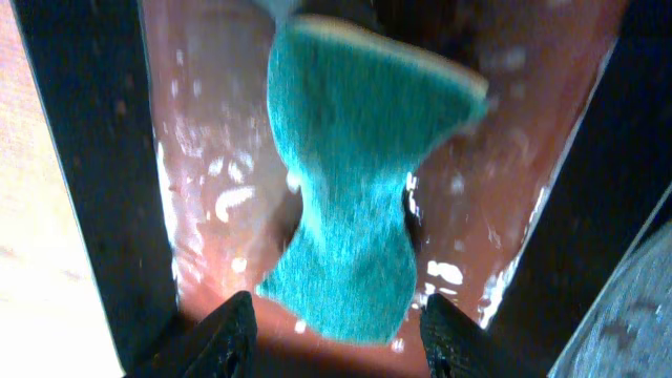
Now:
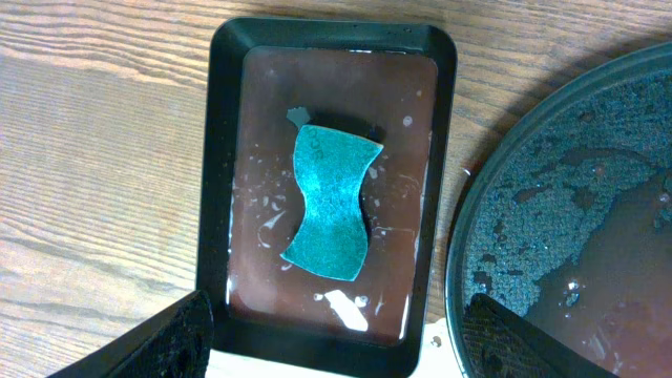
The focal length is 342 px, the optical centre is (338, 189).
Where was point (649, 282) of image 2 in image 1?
out of view
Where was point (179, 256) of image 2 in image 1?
hidden
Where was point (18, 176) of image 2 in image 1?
out of view
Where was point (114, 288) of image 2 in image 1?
[16, 274]
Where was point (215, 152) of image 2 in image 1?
[85, 83]
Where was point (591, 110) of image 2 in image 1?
out of view
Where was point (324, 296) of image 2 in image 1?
hidden
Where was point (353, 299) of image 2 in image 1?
hidden
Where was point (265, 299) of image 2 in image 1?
hidden
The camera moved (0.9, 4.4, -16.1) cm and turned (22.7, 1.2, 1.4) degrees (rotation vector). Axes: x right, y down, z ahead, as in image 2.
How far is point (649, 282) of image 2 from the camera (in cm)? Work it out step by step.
Match in image 1: out of view, so can't triangulate
Depth by eye ~ 26.3 cm
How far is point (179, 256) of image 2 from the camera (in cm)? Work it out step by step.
Match in image 1: hidden, so can't triangulate
Depth by eye ~ 32.9 cm
